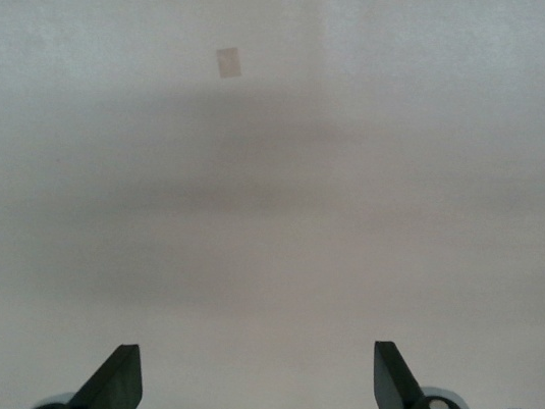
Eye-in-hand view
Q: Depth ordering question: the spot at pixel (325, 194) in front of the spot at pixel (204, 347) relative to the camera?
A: yes
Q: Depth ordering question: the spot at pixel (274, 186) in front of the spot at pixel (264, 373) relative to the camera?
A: yes
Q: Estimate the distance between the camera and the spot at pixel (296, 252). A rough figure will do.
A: 0.49 metres
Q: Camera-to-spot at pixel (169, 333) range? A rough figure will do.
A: 0.56 metres
